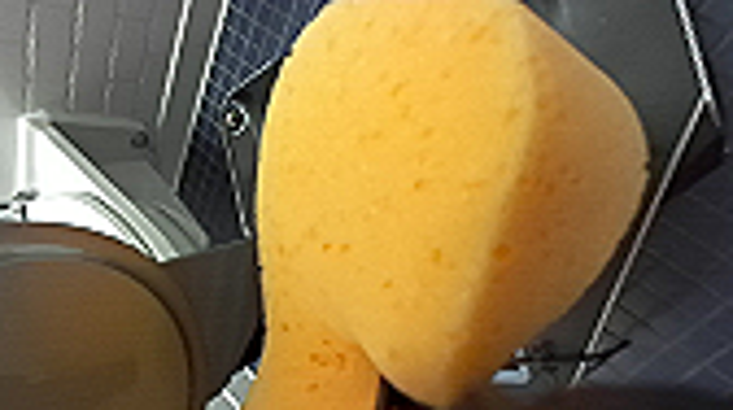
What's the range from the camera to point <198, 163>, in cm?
119.0

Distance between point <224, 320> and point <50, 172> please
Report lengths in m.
0.882

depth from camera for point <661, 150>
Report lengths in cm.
35.2

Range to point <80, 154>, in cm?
78.8

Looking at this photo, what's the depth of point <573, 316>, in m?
0.406

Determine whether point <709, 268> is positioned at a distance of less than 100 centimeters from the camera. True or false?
true

